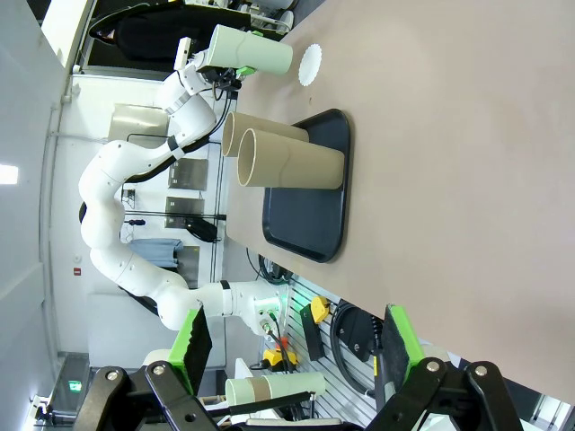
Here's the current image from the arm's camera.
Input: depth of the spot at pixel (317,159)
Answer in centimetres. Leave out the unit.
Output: 48.2
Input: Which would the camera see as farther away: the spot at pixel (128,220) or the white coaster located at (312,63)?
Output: spot at pixel (128,220)
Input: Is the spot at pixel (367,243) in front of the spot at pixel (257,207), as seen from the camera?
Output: Yes
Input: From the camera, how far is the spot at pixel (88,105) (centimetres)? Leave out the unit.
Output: 361.7
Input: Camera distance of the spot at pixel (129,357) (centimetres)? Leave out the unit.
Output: 396.8
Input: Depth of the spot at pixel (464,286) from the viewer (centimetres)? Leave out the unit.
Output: 30.6
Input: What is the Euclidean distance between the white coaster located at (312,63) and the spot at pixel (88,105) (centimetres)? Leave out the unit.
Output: 426.7
